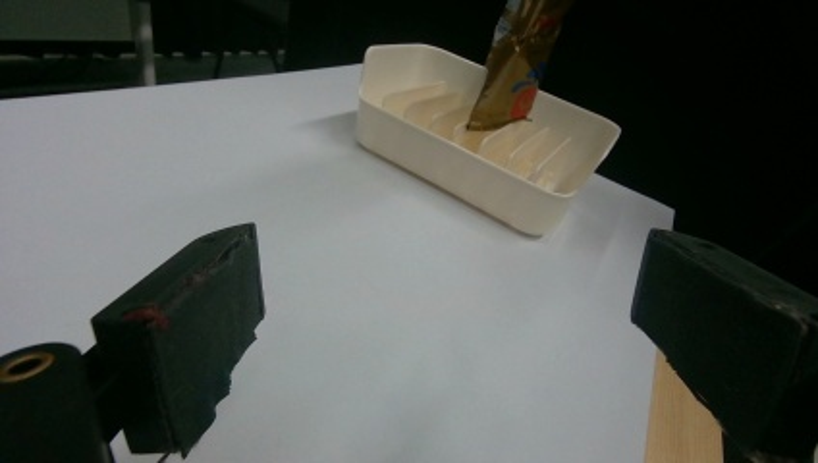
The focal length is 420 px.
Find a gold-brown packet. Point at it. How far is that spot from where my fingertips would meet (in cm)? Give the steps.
Where the fingertips would meet: pixel (444, 259), depth ≈ 11.4 cm
Gold-brown packet: pixel (527, 31), depth ≈ 36.1 cm
Forward = object depth − fingertip depth = 36.1 − 11.4 = 24.7 cm
Right of the fingertips ≈ 9.3 cm
Down from the fingertips ≈ -18.1 cm
Straight-line distance = √(forward² + right² + down²) = √(24.7² + 9.3² + (-18.1)²) = 32.0 cm
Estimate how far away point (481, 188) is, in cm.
36.7
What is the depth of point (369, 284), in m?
0.27
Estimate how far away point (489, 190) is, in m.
0.36
